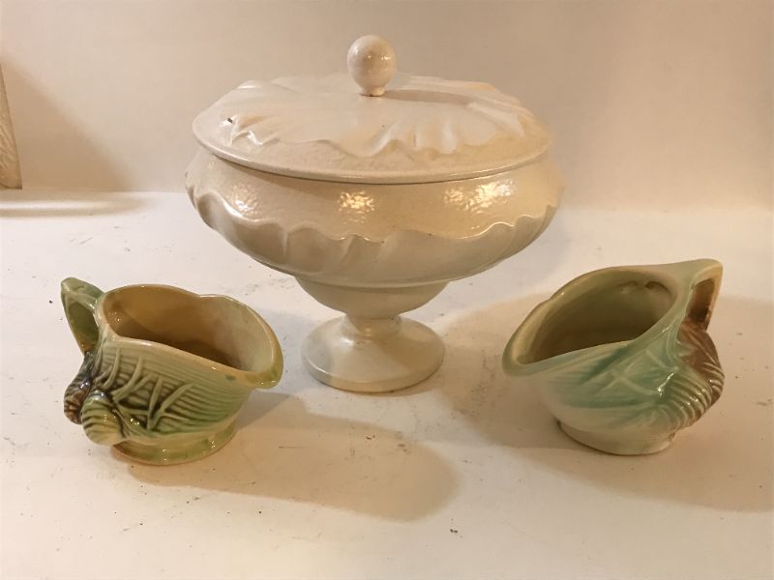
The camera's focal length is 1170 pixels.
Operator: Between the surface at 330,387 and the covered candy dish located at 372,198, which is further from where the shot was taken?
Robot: The surface at 330,387
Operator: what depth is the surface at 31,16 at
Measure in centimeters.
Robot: Around 101.2 centimeters
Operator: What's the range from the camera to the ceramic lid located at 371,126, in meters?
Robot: Around 0.641 meters
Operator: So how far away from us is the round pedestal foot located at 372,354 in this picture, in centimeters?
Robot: Around 75.4 centimeters
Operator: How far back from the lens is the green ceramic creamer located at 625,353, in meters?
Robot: Around 0.635 meters
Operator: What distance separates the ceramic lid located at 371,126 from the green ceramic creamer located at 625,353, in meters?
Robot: Around 0.186 meters
